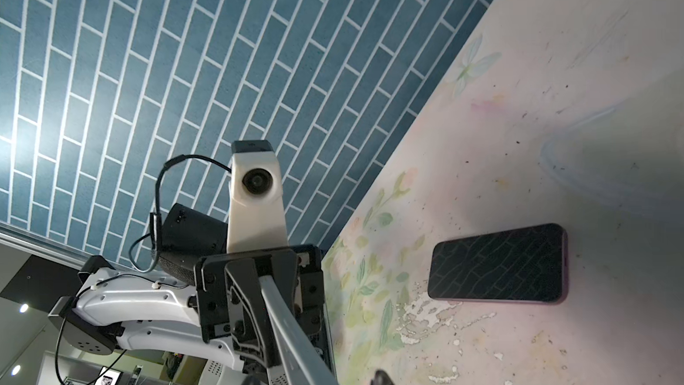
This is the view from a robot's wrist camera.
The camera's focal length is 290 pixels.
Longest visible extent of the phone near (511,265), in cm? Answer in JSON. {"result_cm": 14}
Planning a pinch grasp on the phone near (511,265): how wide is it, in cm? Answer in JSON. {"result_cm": 7}
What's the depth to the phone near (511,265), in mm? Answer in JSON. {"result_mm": 294}
